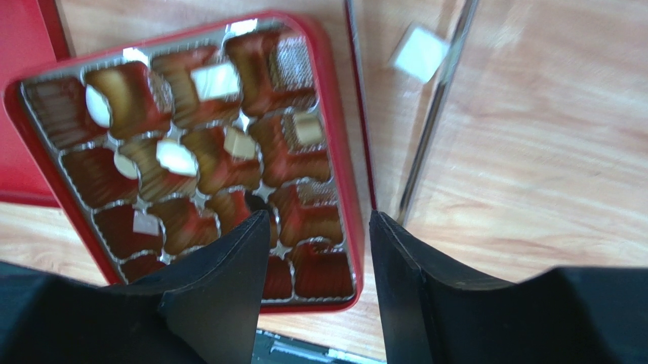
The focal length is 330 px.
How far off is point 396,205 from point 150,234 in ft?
0.598

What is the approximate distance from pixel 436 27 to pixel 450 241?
15.3 centimetres

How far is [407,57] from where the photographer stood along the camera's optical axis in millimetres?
185

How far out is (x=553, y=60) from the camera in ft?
0.617

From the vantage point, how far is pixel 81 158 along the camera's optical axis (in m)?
0.218

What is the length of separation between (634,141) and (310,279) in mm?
223

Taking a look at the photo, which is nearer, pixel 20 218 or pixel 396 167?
pixel 396 167

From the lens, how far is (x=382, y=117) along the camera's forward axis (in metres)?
0.216

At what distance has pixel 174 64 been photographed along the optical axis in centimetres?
18.7

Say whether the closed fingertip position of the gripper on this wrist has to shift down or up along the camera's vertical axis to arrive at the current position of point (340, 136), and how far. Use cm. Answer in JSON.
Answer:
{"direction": "up", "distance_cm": 4.3}

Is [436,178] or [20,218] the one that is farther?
[20,218]

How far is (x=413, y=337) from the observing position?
7.6 cm

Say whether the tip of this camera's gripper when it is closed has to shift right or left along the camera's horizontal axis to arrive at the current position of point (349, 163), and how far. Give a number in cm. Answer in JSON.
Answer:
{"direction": "right", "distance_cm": 2.0}

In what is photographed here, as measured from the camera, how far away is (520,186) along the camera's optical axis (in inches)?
8.80

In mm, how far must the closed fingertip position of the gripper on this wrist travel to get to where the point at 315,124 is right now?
61

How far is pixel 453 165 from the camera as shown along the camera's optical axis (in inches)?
8.79

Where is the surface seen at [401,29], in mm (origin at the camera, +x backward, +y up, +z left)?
(-192, 90, -48)

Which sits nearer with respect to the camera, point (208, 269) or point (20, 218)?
point (208, 269)

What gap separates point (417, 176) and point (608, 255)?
0.153 meters

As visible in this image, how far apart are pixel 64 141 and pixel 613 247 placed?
0.385 metres

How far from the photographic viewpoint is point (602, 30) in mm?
179

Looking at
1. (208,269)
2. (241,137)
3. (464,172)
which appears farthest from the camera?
(464,172)

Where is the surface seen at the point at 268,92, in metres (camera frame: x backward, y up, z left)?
(-0.191, 0.052, 0.030)

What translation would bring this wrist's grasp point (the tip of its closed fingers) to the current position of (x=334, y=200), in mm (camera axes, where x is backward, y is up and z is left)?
(-49, 5, -10)

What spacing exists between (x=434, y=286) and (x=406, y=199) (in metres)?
0.180

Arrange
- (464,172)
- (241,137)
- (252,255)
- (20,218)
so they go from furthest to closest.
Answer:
(20,218) → (464,172) → (241,137) → (252,255)

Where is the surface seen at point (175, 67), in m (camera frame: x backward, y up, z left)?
(-0.189, 0.066, 0.084)
